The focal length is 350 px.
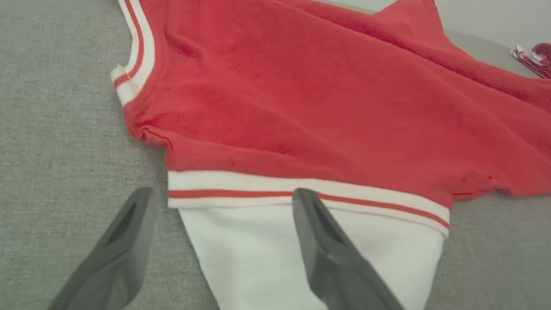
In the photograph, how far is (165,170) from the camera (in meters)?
0.166

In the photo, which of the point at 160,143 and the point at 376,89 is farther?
the point at 376,89

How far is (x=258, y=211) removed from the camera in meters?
0.163

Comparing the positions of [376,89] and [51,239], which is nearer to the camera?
[51,239]

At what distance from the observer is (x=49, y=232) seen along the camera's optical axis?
0.412 feet

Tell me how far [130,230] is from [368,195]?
14.5cm

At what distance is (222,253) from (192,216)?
0.071 feet

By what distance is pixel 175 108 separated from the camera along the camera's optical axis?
0.185 m

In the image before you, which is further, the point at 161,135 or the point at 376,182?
the point at 376,182

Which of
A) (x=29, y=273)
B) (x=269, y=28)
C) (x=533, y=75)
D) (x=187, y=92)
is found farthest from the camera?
(x=533, y=75)

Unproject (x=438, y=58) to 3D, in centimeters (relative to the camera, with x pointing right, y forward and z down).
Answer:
(14.0, 33.2, -8.3)

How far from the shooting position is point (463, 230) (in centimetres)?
22.5

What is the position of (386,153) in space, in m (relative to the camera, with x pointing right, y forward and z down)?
(0.072, 0.242, -0.001)

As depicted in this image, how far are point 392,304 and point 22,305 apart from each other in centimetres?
12.4

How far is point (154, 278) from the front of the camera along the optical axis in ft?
0.430

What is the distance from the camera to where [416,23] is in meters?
0.414

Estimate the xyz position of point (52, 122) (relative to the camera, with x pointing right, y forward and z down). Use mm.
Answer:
(-113, 159, -17)

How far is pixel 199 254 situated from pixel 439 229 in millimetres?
133

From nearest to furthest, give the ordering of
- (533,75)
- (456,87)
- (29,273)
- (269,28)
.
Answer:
(29,273)
(269,28)
(456,87)
(533,75)

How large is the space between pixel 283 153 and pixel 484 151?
0.539ft

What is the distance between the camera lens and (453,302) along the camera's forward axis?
189mm

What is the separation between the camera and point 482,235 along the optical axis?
0.229 meters

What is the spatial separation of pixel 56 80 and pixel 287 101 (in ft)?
0.464
